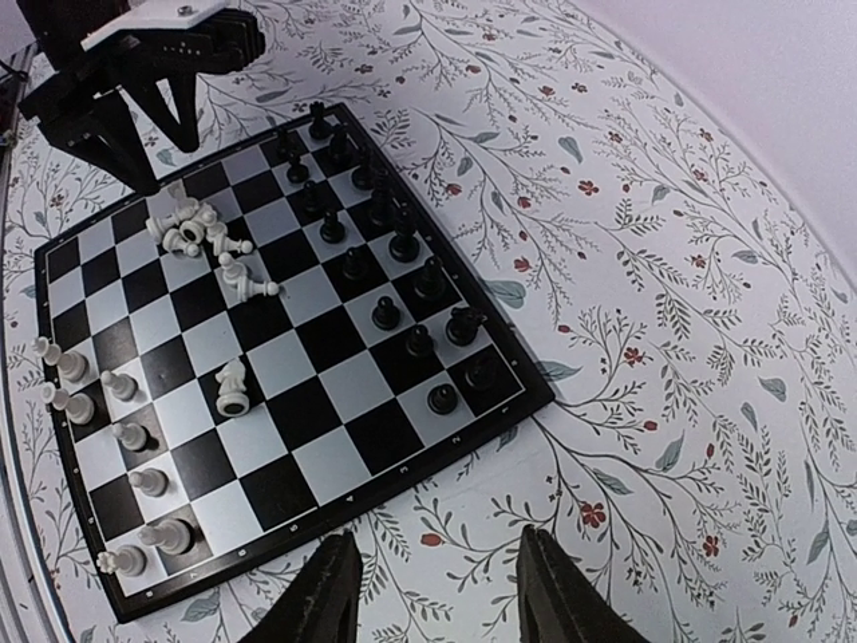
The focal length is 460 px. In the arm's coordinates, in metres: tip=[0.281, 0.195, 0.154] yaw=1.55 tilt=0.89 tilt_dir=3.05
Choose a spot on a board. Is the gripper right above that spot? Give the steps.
Board: at (340, 432)
Going straight down, the gripper lands at: (414, 535)
Offset right in the image: about -0.038 m
Offset up in the image: about 0.054 m
Image right, in the arm's axes = (cos(yaw), sin(yaw)) = (cos(1.55), sin(1.55)) = (0.021, 1.000)
Image up, in the arm's axes = (-sin(yaw), cos(yaw)) = (-1.000, 0.021)
Move = offset right * image right + offset up * image up = -0.038 * (0.021, 1.000) + 0.054 * (-1.000, 0.021) = (-0.055, -0.037) m
New position = tip + move = (0.281, 0.195) + (-0.055, -0.037) = (0.226, 0.158) m
Length of the move = sqrt((-0.055)^2 + (-0.037)^2) = 0.066 m
Lined up (within 0.02 m)? 0.066 >= 0.02, so no
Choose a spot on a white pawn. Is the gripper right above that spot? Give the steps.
White pawn: at (123, 385)
Going straight down, the gripper lands at: (414, 535)
Offset right in the image: about -0.169 m
Offset up in the image: about 0.073 m
Image right, in the arm's axes = (cos(yaw), sin(yaw)) = (cos(1.55), sin(1.55)) = (0.021, 1.000)
Image up, in the arm's axes = (-sin(yaw), cos(yaw)) = (-1.000, 0.021)
Move = offset right * image right + offset up * image up = -0.169 * (0.021, 1.000) + 0.073 * (-1.000, 0.021) = (-0.077, -0.167) m
New position = tip + move = (0.281, 0.195) + (-0.077, -0.167) = (0.204, 0.028) m
Length of the move = sqrt((-0.077)^2 + (-0.167)^2) = 0.184 m
Lined up (within 0.02 m)? 0.184 >= 0.02, so no
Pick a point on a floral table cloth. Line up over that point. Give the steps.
Floral table cloth: at (679, 304)
Going straight down, the gripper lands at: (414, 535)
Offset right in the image: about 0.194 m
Offset up in the image: about 0.141 m
Image right, in the arm's axes = (cos(yaw), sin(yaw)) = (cos(1.55), sin(1.55)) = (0.021, 1.000)
Image up, in the arm's axes = (-sin(yaw), cos(yaw)) = (-1.000, 0.021)
Move = offset right * image right + offset up * image up = 0.194 * (0.021, 1.000) + 0.141 * (-1.000, 0.021) = (-0.137, 0.197) m
New position = tip + move = (0.281, 0.195) + (-0.137, 0.197) = (0.144, 0.392) m
Length of the move = sqrt((-0.137)^2 + 0.197^2) = 0.240 m
Already lined up (within 0.02 m)? 0.240 >= 0.02, so no
